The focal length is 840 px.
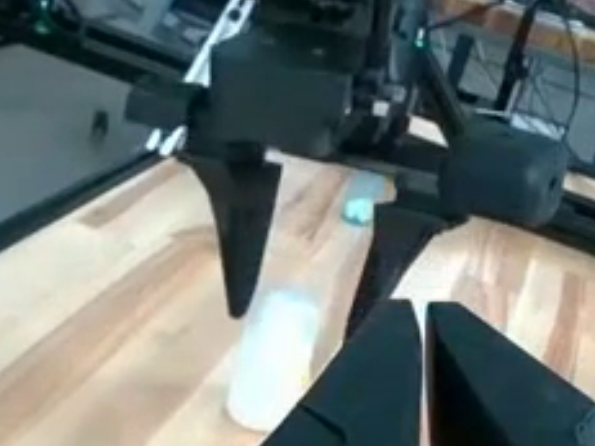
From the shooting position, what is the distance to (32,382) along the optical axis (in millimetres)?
382

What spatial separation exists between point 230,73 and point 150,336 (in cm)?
18.1

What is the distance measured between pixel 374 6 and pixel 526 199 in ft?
0.30

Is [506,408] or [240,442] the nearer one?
[506,408]

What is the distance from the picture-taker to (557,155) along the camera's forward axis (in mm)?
325

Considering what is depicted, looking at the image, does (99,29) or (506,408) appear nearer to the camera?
(506,408)

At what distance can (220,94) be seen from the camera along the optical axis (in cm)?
30.2

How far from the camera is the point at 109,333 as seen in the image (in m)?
0.43

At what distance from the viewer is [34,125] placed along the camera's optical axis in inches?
105.87

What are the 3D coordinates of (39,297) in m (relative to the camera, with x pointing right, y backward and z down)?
(-0.130, -0.440, 0.038)

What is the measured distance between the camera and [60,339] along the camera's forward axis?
415 millimetres

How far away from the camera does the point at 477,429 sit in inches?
3.07

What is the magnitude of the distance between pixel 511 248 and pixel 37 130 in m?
2.28

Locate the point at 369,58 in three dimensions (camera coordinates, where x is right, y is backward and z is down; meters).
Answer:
(0.027, -0.312, -0.061)

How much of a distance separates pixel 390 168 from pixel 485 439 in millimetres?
274

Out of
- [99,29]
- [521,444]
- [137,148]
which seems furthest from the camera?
[99,29]

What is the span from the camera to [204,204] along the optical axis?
22.72 inches

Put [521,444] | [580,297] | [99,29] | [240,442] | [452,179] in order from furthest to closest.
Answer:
[99,29] → [580,297] → [240,442] → [452,179] → [521,444]

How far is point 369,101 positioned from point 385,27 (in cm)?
3.0

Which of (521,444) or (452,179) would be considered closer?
(521,444)

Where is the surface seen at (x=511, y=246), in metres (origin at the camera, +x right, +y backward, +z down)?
(0.162, -0.630, 0.017)

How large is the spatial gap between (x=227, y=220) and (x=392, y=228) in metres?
0.07

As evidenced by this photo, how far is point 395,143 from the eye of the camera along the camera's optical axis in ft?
1.13
